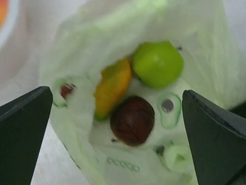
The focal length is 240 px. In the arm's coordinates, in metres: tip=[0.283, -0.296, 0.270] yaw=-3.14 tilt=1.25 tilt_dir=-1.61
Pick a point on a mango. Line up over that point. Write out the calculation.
Mango: at (111, 86)
Spot straight below the gripper: (103, 131)
Offset right in the picture ≈ 0.007 m
Offset up in the picture ≈ 0.058 m
Picture right, in the arm's axes = (cos(yaw), sin(yaw)) = (cos(-3.14), sin(-3.14)) = (-1.000, -0.002)
Picture up, in the arm's axes = (-sin(yaw), cos(yaw)) = (0.002, -1.000)
Move = offset right · picture right + offset up · picture up = 0.007 · (-1.000, -0.002) + 0.058 · (0.002, -1.000) = (-0.007, -0.058) m
Target = tip + move = (0.283, -0.296) + (-0.007, -0.058) = (0.276, -0.354) m
Distance to move = √((-0.007)² + (-0.058)²) = 0.058 m
Lined up before the move (within 0.02 m)? 0.058 ≥ 0.02, so no
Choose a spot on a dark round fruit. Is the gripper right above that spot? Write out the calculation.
Dark round fruit: at (132, 120)
Spot straight below the gripper: (103, 131)
Offset right in the picture ≈ 0.037 m
Offset up in the picture ≈ 0.012 m
Picture right, in the arm's axes = (cos(yaw), sin(yaw)) = (cos(-3.14), sin(-3.14)) = (-1.000, -0.002)
Picture up, in the arm's axes = (-sin(yaw), cos(yaw)) = (0.002, -1.000)
Move = offset right · picture right + offset up · picture up = 0.037 · (-1.000, -0.002) + 0.012 · (0.002, -1.000) = (-0.037, -0.012) m
Target = tip + move = (0.283, -0.296) + (-0.037, -0.012) = (0.246, -0.308) m
Distance to move = √((-0.037)² + (-0.012)²) = 0.039 m
Lined up (within 0.02 m)? 0.039 ≥ 0.02, so no
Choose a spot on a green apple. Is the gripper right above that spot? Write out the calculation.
Green apple: at (158, 63)
Spot straight below the gripper: (103, 131)
Offset right in the picture ≈ 0.072 m
Offset up in the picture ≈ 0.090 m
Picture right, in the arm's axes = (cos(yaw), sin(yaw)) = (cos(-3.14), sin(-3.14)) = (-1.000, -0.002)
Picture up, in the arm's axes = (-sin(yaw), cos(yaw)) = (0.002, -1.000)
Move = offset right · picture right + offset up · picture up = 0.072 · (-1.000, -0.002) + 0.090 · (0.002, -1.000) = (-0.072, -0.090) m
Target = tip + move = (0.283, -0.296) + (-0.072, -0.090) = (0.211, -0.386) m
Distance to move = √((-0.072)² + (-0.090)²) = 0.115 m
Lined up (within 0.02 m)? 0.115 ≥ 0.02, so no
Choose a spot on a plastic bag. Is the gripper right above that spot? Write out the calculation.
Plastic bag: at (199, 38)
Spot straight below the gripper: (103, 131)
Offset right in the picture ≈ 0.123 m
Offset up in the picture ≈ 0.117 m
Picture right, in the arm's axes = (cos(yaw), sin(yaw)) = (cos(-3.14), sin(-3.14)) = (-1.000, -0.002)
Picture up, in the arm's axes = (-sin(yaw), cos(yaw)) = (0.002, -1.000)
Move = offset right · picture right + offset up · picture up = 0.123 · (-1.000, -0.002) + 0.117 · (0.002, -1.000) = (-0.123, -0.117) m
Target = tip + move = (0.283, -0.296) + (-0.123, -0.117) = (0.160, -0.413) m
Distance to move = √((-0.123)² + (-0.117)²) = 0.170 m
Lined up (within 0.02 m)? 0.170 ≥ 0.02, so no
